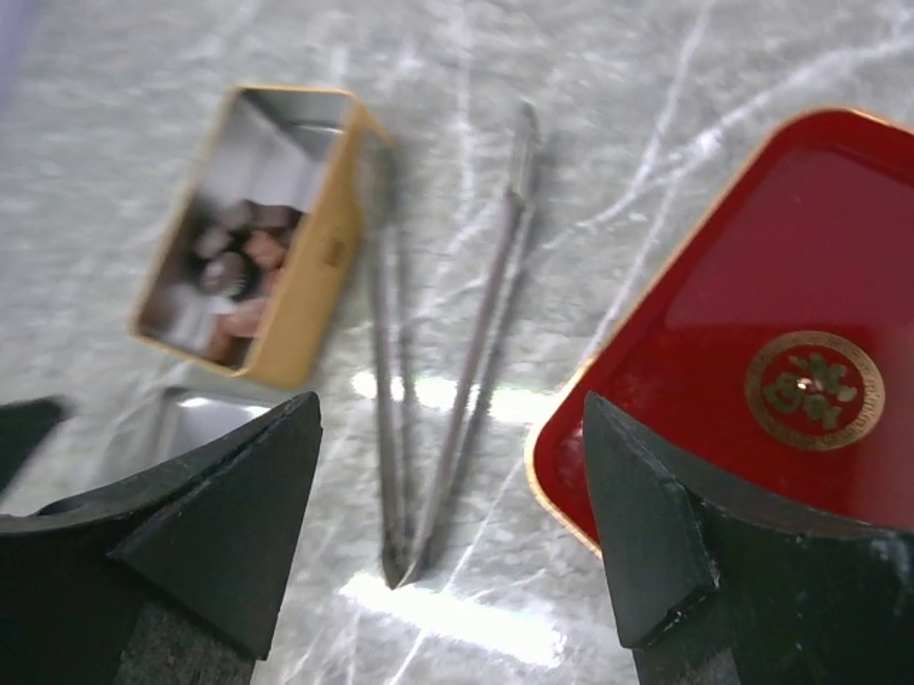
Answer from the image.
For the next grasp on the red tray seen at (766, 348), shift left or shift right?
right
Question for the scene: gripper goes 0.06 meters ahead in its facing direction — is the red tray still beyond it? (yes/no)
yes
